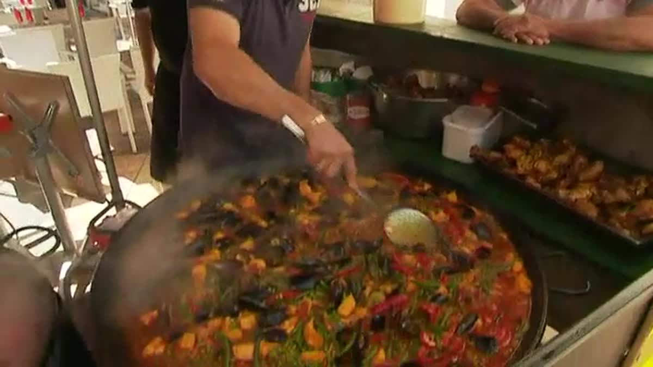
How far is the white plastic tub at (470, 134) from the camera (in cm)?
171.2
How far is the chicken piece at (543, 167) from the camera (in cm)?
153.7
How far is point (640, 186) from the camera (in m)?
1.43
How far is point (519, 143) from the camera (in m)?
1.64
